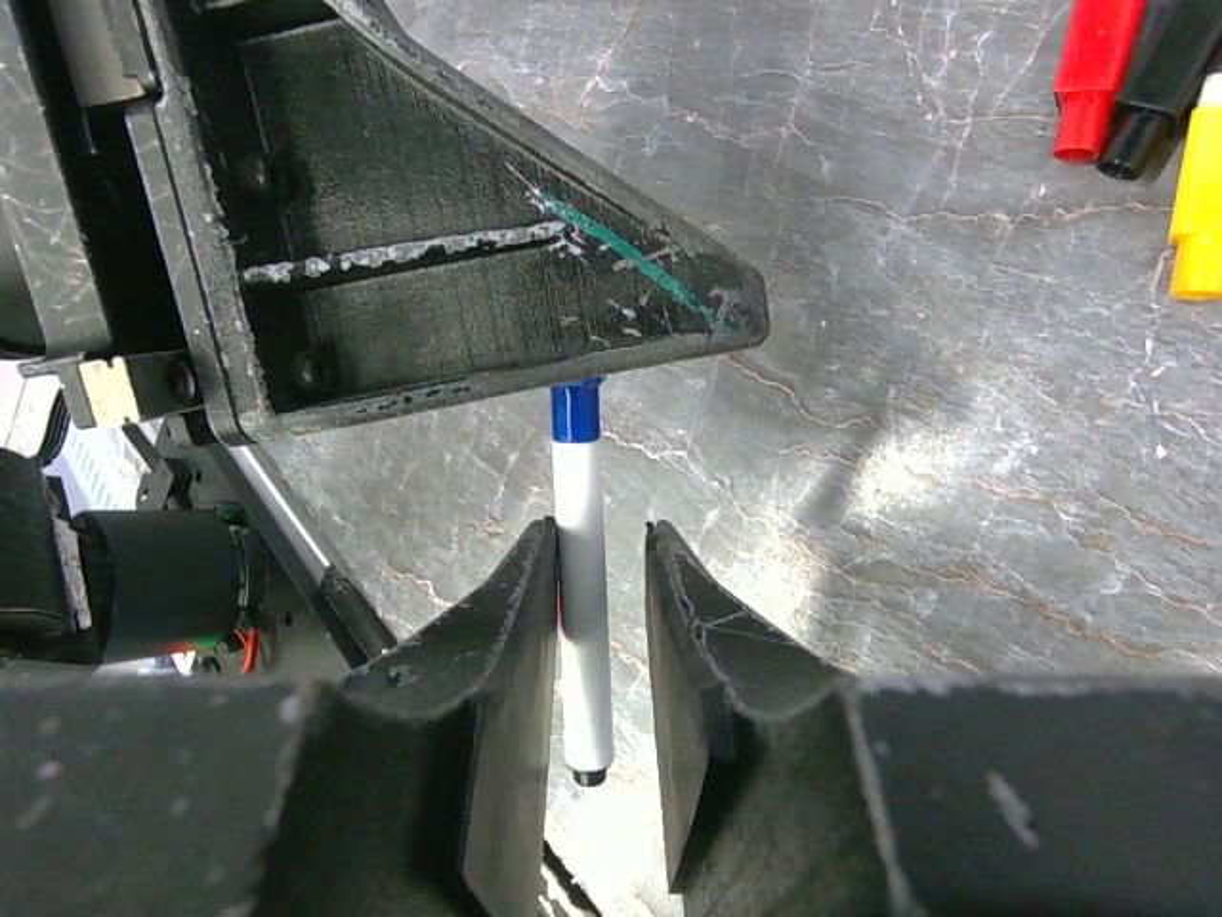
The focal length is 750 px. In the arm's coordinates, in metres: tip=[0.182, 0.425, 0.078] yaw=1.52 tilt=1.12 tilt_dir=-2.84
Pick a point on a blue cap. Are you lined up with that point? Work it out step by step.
Blue cap: at (575, 402)
Where the gripper would land if lowered straight down: (601, 544)
Gap right in the image ≈ 0.007 m (measured in the arm's xy plane; from this camera angle, the point appears left of the landing spot)
Gap up in the image ≈ 0.025 m
Image right, in the arm's axes = (cos(yaw), sin(yaw)) = (cos(1.52), sin(1.52)) = (0.051, 0.999)
Image up, in the arm's axes = (-sin(yaw), cos(yaw)) = (-0.999, 0.051)
Move = gap right * image right + gap up * image up = 0.007 * (0.051, 0.999) + 0.025 * (-0.999, 0.051) = (-0.025, 0.008) m
Goal = tip + move = (0.182, 0.425) + (-0.025, 0.008) = (0.157, 0.433) m
Distance to move = sqrt((-0.025)^2 + 0.008^2) = 0.026 m
Lined up (within 0.02 m)? 0.026 >= 0.02, so no
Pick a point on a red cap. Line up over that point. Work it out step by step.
Red cap: at (1100, 37)
Where the gripper would land if lowered straight down: (601, 544)
Gap right in the image ≈ 0.090 m
Gap up in the image ≈ 0.101 m
Image right, in the arm's axes = (cos(yaw), sin(yaw)) = (cos(1.52), sin(1.52)) = (0.051, 0.999)
Image up, in the arm's axes = (-sin(yaw), cos(yaw)) = (-0.999, 0.051)
Move = gap right * image right + gap up * image up = 0.090 * (0.051, 0.999) + 0.101 * (-0.999, 0.051) = (-0.096, 0.095) m
Goal = tip + move = (0.182, 0.425) + (-0.096, 0.095) = (0.086, 0.520) m
Distance to move = sqrt((-0.096)^2 + 0.095^2) = 0.135 m
Lined up already (within 0.02 m)? 0.135 >= 0.02, so no
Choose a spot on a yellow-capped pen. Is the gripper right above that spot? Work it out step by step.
Yellow-capped pen: at (1198, 199)
Where the gripper would land if lowered straight down: (601, 544)
Gap right in the image ≈ 0.103 m
Gap up in the image ≈ 0.063 m
Image right, in the arm's axes = (cos(yaw), sin(yaw)) = (cos(1.52), sin(1.52)) = (0.051, 0.999)
Image up, in the arm's axes = (-sin(yaw), cos(yaw)) = (-0.999, 0.051)
Move = gap right * image right + gap up * image up = 0.103 * (0.051, 0.999) + 0.063 * (-0.999, 0.051) = (-0.058, 0.106) m
Goal = tip + move = (0.182, 0.425) + (-0.058, 0.106) = (0.124, 0.531) m
Distance to move = sqrt((-0.058)^2 + 0.106^2) = 0.121 m
Lined up (within 0.02 m)? 0.121 >= 0.02, so no
